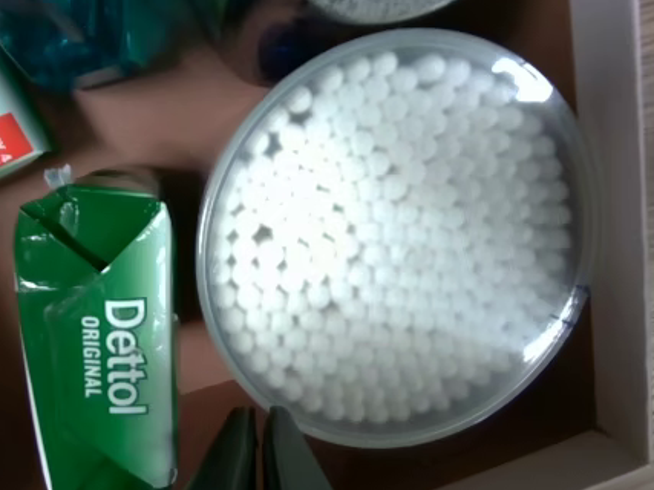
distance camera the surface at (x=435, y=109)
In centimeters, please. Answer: 9.2 cm.
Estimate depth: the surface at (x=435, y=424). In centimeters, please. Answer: 10.4 cm.
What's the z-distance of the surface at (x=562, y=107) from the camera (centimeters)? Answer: 9.6 cm.
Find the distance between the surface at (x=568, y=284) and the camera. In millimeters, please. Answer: 105 mm.
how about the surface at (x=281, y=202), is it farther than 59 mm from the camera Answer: Yes.
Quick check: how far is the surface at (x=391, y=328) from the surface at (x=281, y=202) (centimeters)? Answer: 3.3 cm.
